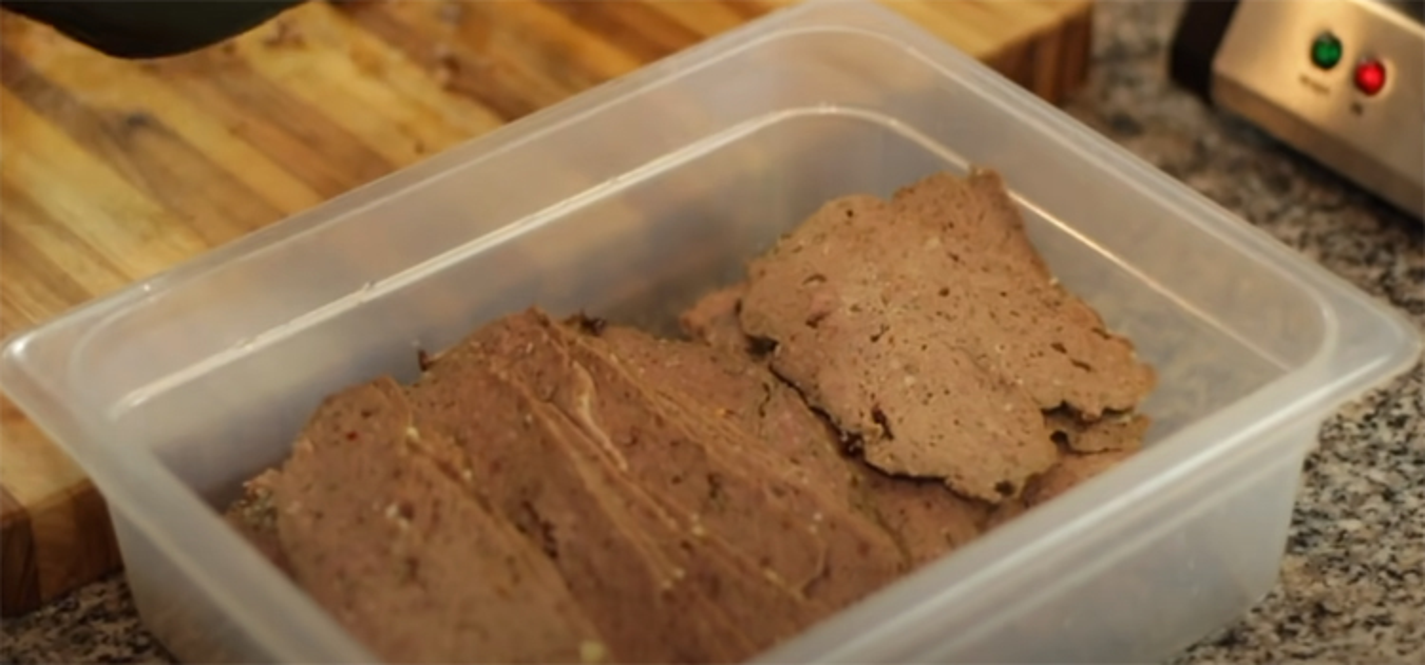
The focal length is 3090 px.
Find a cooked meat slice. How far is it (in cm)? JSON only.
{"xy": [890, 350], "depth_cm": 88.5}
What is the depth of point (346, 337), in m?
0.905
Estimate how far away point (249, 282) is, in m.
0.885
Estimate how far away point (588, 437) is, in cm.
83.8
